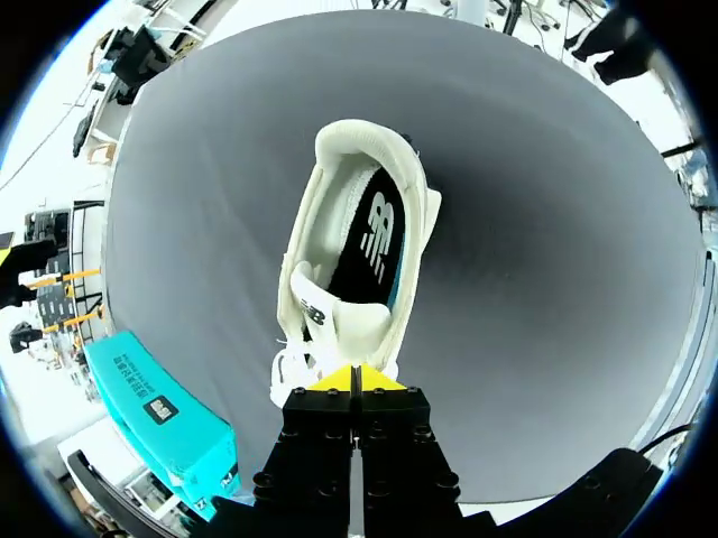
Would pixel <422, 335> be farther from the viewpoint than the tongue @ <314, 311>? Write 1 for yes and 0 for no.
1

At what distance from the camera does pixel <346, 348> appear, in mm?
119mm

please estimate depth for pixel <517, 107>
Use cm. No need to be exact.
15cm

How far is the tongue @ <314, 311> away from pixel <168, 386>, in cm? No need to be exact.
45cm

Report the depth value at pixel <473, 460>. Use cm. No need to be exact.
22cm

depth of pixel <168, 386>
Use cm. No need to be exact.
31cm

